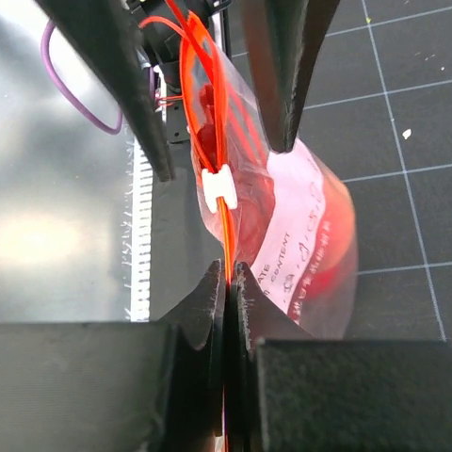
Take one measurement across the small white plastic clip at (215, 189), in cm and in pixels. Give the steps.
Real size ~ 1.1 cm
Edge pixels: (203, 192), (234, 185)
Apparent size = sqrt((234 - 203)**2 + (192 - 185)**2) = 32 px
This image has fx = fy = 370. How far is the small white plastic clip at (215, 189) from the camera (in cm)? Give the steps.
Depth = focal length * real size / apparent size = 370 * 1.1 / 32 = 12.7 cm
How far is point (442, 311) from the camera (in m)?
0.352
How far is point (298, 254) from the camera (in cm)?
18.0
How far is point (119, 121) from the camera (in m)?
0.503
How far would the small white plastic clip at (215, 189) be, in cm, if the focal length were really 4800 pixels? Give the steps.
Depth = focal length * real size / apparent size = 4800 * 1.1 / 32 = 165.0 cm
